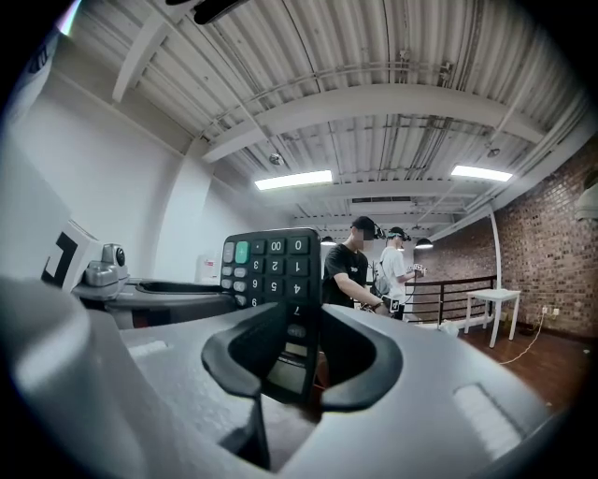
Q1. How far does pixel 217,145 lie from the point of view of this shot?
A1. 1.59 metres.

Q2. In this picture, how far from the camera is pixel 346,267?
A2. 1.03 metres.

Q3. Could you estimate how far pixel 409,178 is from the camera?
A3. 2.35 metres.

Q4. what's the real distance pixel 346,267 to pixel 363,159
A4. 2.02 metres.

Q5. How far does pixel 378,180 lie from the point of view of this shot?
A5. 2.60 metres.

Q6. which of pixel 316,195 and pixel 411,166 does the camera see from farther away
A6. Pixel 316,195.

